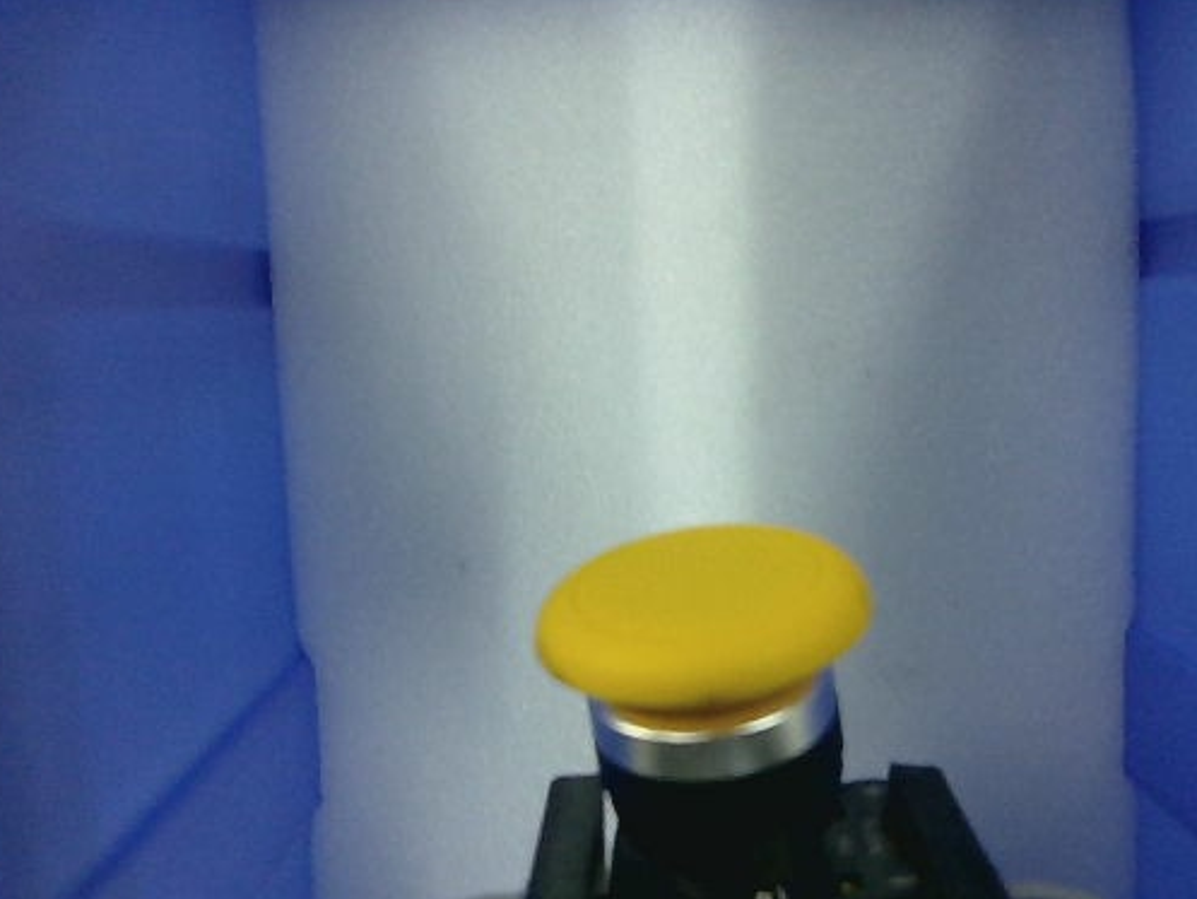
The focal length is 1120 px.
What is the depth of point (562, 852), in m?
0.134
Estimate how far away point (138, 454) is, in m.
0.166
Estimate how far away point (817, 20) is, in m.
0.227
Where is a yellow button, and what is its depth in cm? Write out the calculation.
Location: (714, 618)
Endpoints: (541, 651), (870, 591)
Apparent span = √((870 - 541)² + (651 - 591)²) = 334 px
Physical span ≈ 4.1 cm
Depth = focal length × physical span / apparent span = 1120 × 4.1 / 334 = 13.7 cm
